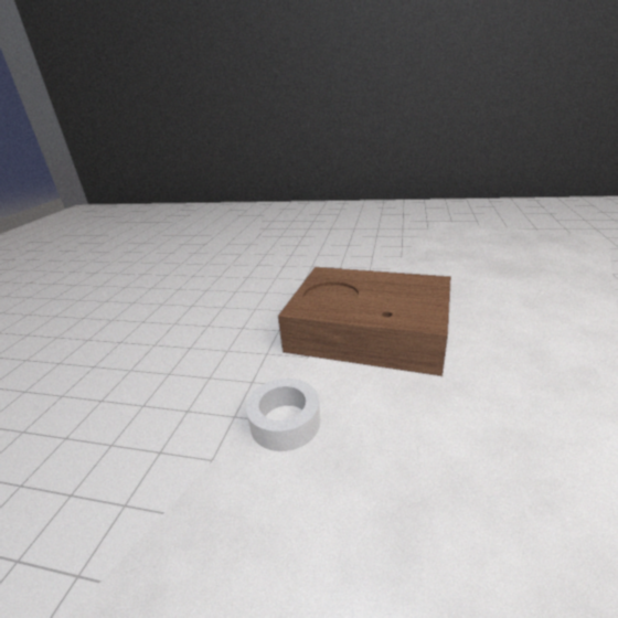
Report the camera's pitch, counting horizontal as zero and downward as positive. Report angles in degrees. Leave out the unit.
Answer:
30
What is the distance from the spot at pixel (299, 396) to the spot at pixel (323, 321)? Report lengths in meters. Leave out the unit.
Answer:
0.066
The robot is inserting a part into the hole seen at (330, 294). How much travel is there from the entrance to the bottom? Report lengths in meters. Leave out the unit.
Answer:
0.003
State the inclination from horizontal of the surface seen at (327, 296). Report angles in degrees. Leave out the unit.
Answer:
0
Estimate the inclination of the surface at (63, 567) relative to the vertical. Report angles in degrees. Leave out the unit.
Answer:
90
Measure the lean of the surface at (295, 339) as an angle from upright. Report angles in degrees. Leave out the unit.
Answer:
0
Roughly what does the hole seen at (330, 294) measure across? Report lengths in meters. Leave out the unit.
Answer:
0.050
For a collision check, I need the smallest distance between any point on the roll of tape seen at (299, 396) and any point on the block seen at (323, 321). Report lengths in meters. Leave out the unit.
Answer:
0.050
